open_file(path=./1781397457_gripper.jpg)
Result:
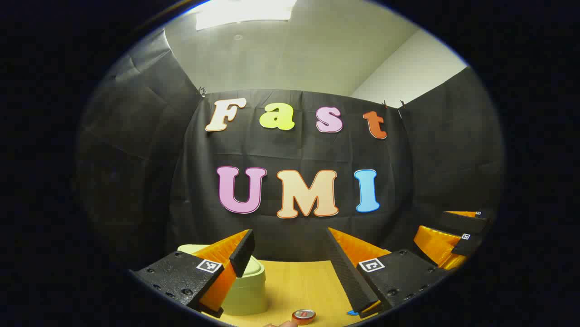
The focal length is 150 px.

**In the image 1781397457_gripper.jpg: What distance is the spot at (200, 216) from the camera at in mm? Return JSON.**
{"estimate_mm": 654}

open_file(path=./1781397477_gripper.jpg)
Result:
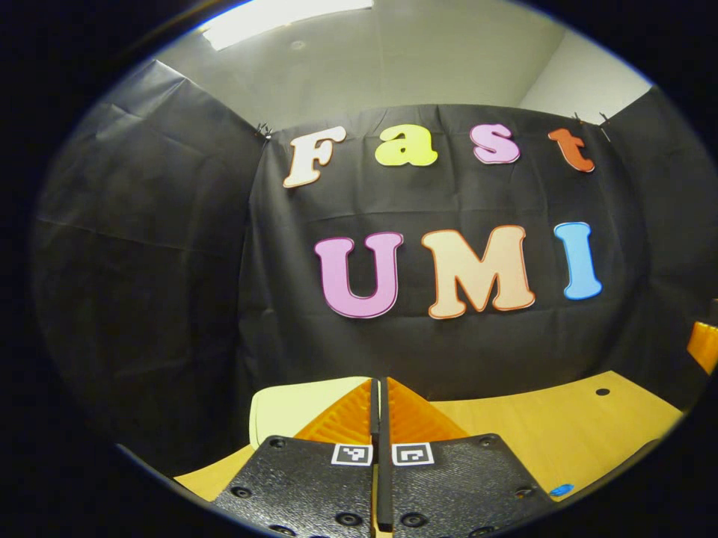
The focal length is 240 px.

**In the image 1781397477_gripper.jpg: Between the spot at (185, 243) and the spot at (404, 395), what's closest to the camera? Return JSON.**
{"estimate": "spot at (404, 395)"}

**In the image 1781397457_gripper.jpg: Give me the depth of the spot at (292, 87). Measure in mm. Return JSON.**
{"estimate_mm": 2021}

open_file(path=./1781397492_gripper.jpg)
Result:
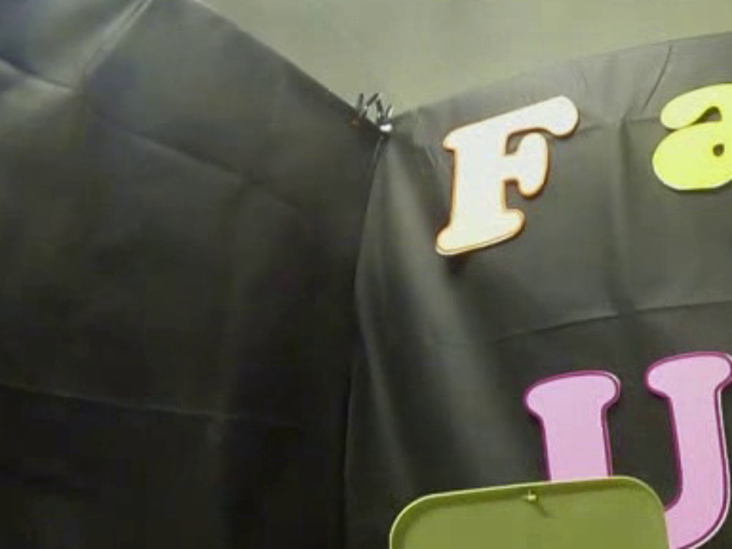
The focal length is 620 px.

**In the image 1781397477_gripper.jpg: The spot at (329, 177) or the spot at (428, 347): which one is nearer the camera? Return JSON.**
{"estimate": "spot at (428, 347)"}

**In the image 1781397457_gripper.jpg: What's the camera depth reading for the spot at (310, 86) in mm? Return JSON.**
{"estimate_mm": 1978}

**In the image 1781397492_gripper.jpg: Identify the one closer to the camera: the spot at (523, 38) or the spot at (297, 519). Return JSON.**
{"estimate": "spot at (297, 519)"}

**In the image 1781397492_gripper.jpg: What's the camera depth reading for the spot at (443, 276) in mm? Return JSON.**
{"estimate_mm": 962}

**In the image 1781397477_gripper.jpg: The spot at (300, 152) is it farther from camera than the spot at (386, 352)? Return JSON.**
{"estimate": true}

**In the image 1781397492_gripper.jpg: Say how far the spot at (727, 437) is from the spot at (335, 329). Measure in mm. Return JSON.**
{"estimate_mm": 635}

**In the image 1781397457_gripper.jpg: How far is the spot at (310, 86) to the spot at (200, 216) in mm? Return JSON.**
{"estimate_mm": 2368}

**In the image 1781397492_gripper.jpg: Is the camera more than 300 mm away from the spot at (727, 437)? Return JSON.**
{"estimate": true}

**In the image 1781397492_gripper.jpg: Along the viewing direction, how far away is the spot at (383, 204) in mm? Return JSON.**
{"estimate_mm": 1144}

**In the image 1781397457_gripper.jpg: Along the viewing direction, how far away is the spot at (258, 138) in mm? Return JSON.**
{"estimate_mm": 788}

